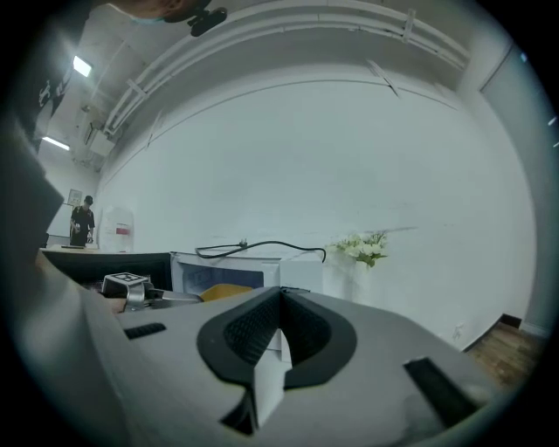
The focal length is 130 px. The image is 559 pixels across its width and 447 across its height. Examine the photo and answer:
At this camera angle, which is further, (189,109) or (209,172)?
(189,109)

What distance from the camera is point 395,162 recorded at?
0.560 meters

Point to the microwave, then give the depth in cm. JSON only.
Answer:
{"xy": [236, 269], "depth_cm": 30.4}

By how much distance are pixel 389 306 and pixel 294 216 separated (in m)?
0.655

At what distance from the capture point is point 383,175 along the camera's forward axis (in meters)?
0.570

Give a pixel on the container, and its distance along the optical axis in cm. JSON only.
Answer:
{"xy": [224, 292], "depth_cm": 30.5}

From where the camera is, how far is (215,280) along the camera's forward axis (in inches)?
21.96

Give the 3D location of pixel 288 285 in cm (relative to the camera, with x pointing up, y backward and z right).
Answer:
(-13.2, -25.2, 1.8)

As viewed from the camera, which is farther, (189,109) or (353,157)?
(189,109)

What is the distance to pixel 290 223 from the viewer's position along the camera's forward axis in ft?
2.079

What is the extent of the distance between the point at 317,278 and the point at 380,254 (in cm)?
36.4

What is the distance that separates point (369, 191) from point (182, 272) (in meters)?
0.854

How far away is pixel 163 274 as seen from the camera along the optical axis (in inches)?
12.36

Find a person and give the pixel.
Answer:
(83, 220)

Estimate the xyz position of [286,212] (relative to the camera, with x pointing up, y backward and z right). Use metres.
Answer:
(0.036, -0.645, 0.034)

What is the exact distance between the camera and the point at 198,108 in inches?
39.61

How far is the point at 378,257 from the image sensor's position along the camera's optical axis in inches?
17.02

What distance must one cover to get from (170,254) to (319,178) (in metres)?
0.701

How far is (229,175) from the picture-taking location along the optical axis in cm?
75.5

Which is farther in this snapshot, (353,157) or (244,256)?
(353,157)
